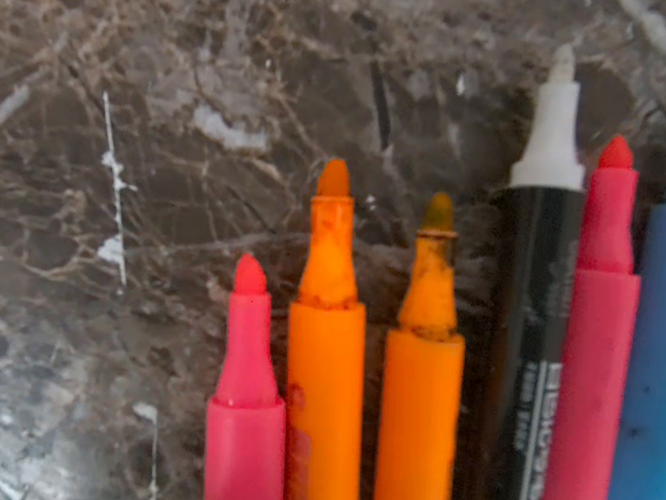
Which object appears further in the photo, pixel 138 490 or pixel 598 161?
pixel 598 161

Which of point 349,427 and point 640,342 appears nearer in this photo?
point 349,427

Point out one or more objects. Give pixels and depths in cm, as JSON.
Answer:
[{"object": "uncapped pens", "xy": [516, 413], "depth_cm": 10.8}, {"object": "pink pen", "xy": [240, 453], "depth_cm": 9.1}]

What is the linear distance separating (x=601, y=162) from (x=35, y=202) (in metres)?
0.115

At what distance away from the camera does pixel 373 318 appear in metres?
0.114

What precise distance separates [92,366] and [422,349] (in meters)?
0.065

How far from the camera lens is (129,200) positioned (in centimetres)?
9.8

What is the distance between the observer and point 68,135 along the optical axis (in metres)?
0.094

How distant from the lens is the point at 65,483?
0.097 metres

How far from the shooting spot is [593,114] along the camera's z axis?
125 millimetres

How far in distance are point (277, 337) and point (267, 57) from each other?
53 mm

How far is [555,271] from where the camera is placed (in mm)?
108

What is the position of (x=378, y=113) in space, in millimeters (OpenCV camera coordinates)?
(9, -26, 111)

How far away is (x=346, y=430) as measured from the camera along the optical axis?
3.93 inches

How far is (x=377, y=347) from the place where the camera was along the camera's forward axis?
114 mm

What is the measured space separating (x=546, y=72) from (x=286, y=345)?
7.8 cm

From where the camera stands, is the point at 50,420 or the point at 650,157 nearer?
the point at 50,420

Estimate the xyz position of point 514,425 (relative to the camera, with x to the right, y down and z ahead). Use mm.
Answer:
(35, 33, 108)
